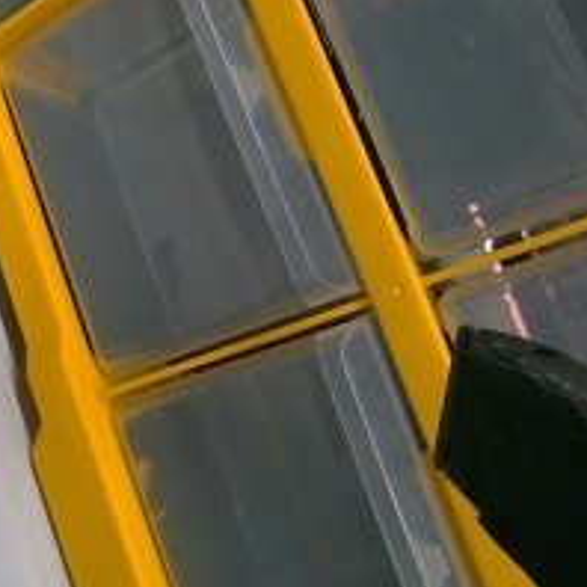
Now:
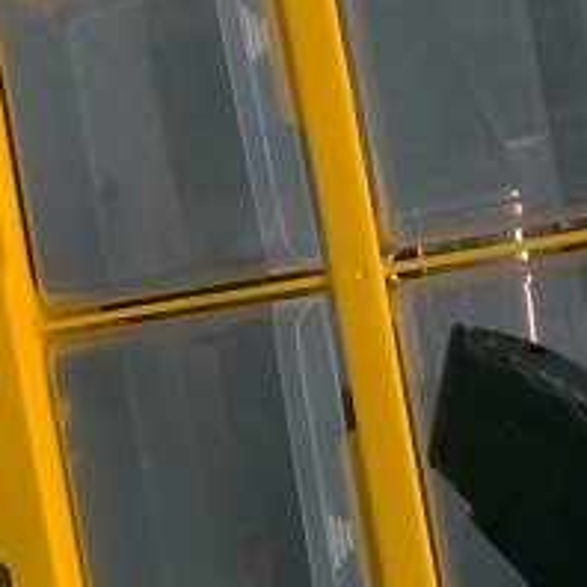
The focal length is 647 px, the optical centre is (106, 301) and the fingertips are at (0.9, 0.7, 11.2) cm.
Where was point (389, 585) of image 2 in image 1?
out of view
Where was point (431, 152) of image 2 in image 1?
[446, 156]
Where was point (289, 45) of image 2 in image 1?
[283, 87]
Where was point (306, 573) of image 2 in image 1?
out of view
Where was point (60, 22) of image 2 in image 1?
[84, 105]
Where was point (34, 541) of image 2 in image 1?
out of view
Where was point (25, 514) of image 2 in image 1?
[116, 576]
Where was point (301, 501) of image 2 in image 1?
[381, 528]
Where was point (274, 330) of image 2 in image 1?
[320, 360]
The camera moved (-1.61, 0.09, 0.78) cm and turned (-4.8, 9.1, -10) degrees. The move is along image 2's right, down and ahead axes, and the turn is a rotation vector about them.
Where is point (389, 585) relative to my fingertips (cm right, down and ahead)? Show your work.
Match in image 1: out of view, so can't triangulate
Estimated depth ≈ 15.5 cm
Right of the camera ≈ 6.9 cm
Down from the camera ≈ 6.9 cm
From the fingertips = (right, down, depth) - fingertips = (6.9, 6.9, 15.5) - (0.9, 0.7, 11.2) = (6.0, 6.2, 4.3) cm
Between the fingers? no
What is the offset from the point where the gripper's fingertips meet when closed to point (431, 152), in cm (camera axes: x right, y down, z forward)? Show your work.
Match in image 1: (446, 156)
Lens distortion: small
Corrected for the turn = (446, 156) rotated by (4.8, -9.1, 10) degrees = (352, 160)
Parallax in x = 352 - 431 = -79 px
Pixels from centre = 352 - 106 = 246 px
Depth = (focal length * move right - pixels from centre * move ahead) / parallax = (647 * (-1.61) - 246 * 0.78) / (-79) = (-1041.67 - 191.88) / (-79) = -1233.55 / (-79) = 15.6 cm
Right of the camera = (x - centre x) * depth / focal length = (431 - 106) * 15.6 / 647 = 7.8 cm
Down from the camera = (y - centre y) * depth / focal length = (152 - 301) * 15.6 / 647 = -3.6 cm
From the fingertips = (right, down, depth) - fingertips = (7.8, -3.6, 15.6) - (0.9, 0.7, 11.2) = (6.9, -4.3, 4.4) cm
Between the fingers? no
